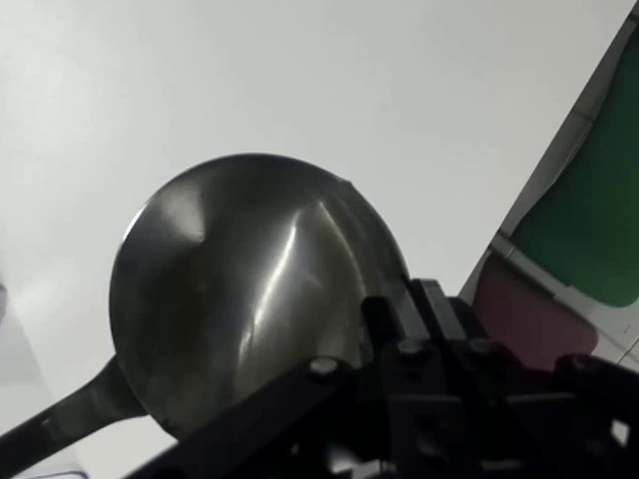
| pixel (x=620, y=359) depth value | 57 inches |
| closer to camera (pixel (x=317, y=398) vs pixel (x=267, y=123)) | Pixel (x=317, y=398) |
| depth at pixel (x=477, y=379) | 5 inches |
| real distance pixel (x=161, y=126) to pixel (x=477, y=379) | 14 inches |
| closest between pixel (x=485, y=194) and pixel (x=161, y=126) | Pixel (x=161, y=126) |
